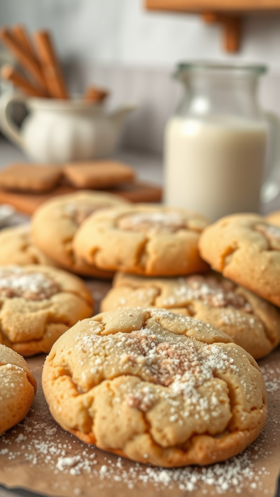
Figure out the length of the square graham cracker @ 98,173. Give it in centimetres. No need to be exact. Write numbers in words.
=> six centimetres
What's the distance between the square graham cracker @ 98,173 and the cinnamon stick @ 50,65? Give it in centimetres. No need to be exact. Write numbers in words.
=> sixteen centimetres
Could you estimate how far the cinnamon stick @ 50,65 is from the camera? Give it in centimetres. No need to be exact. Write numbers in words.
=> seventy-nine centimetres
